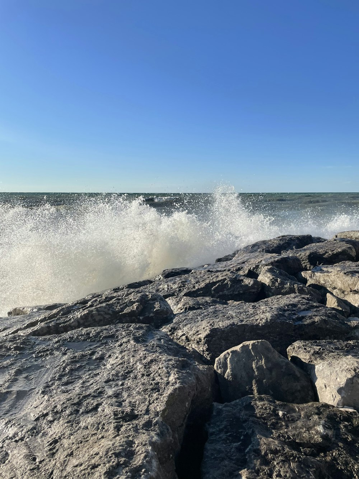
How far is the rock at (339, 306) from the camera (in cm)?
362.9
